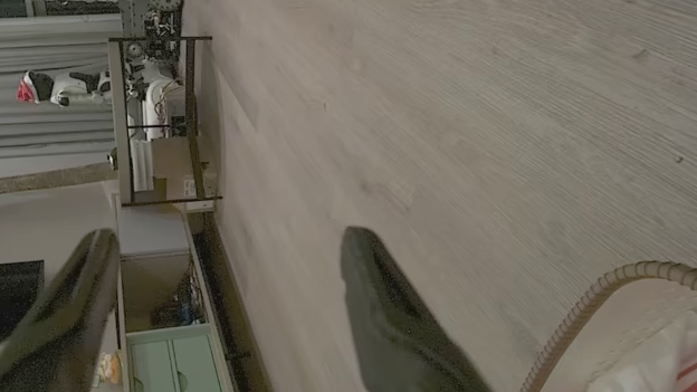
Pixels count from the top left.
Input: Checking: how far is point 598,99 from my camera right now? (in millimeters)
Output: The distance between the lens and point 598,99 is 608 millimeters.
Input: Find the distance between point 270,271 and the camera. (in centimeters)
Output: The estimated depth of point 270,271 from the camera is 190 centimeters.
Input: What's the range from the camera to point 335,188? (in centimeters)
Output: Point 335,188 has a depth from the camera of 128 centimeters.
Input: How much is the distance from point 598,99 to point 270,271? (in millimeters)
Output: A straight line from point 598,99 to point 270,271 would be 1427 millimeters long.
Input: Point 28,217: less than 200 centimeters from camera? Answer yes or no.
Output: no
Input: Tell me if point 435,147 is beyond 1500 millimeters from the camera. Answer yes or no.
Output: no
